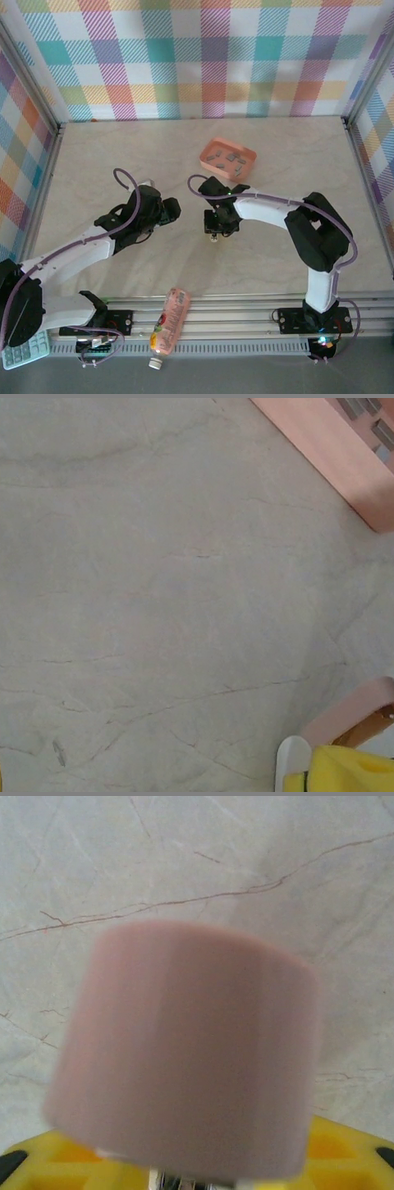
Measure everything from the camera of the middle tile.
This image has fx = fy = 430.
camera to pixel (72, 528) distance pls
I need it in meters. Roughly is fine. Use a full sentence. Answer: Pixel (72, 528) appears at a camera distance of 0.22 m.
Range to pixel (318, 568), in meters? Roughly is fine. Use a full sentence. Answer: Relative to the camera, pixel (318, 568) sits at a depth of 0.31 m.
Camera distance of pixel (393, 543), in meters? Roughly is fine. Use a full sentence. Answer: Seen from the camera, pixel (393, 543) lies at a depth of 0.36 m.
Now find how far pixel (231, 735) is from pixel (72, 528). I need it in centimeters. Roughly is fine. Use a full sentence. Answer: The segment joining pixel (72, 528) and pixel (231, 735) has a length of 14 cm.
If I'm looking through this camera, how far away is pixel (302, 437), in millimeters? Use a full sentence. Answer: Pixel (302, 437) is at a depth of 310 mm.
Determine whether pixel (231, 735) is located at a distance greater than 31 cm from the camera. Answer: No.
